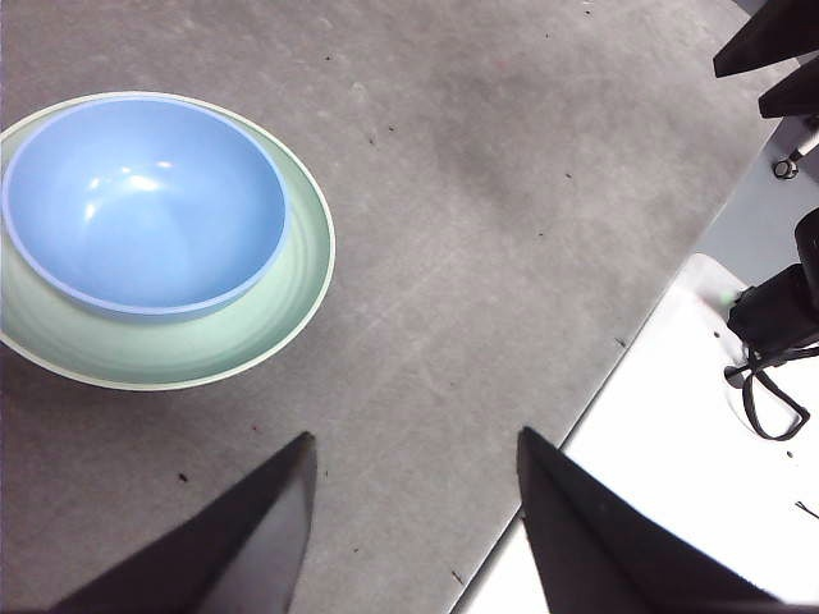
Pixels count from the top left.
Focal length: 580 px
For alignment with the blue bowl at (142,206), the direction of travel is left.
From where the picture was taken, the blue bowl at (142,206) is about 33.3 cm away.
